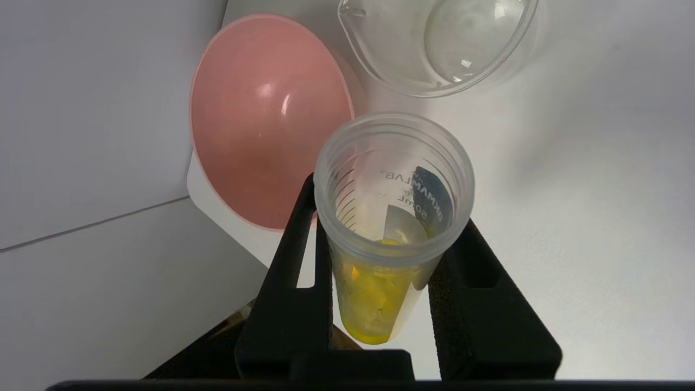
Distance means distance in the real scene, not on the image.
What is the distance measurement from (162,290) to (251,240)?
0.215 metres

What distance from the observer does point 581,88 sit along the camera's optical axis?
21.8 centimetres

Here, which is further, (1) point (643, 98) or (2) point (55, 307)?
(2) point (55, 307)

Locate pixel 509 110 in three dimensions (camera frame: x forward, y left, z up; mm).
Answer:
(242, -114, 57)

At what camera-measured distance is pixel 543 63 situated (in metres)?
0.225

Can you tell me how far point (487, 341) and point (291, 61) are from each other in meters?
0.263

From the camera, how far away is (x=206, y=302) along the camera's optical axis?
65.2 cm

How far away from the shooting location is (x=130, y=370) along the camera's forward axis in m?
0.555

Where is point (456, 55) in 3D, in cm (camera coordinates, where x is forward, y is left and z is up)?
(24.1, -7.8, 9.5)

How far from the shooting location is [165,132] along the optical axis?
1.167 feet

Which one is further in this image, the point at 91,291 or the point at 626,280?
the point at 91,291

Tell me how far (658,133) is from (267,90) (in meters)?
0.275

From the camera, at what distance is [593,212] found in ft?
0.755

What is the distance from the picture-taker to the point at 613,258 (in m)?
0.230

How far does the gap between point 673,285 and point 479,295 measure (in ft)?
0.756

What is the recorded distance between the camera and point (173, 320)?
0.587 metres

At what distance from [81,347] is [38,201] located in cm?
24.3

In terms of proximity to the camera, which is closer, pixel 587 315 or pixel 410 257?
pixel 410 257

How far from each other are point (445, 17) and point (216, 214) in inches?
12.45

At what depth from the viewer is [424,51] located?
0.250 metres

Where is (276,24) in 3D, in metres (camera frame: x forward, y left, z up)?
(0.225, 0.044, 0.109)

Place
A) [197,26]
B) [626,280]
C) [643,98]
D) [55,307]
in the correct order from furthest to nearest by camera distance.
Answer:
[55,307], [197,26], [626,280], [643,98]

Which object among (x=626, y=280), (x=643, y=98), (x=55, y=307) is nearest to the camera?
(x=643, y=98)
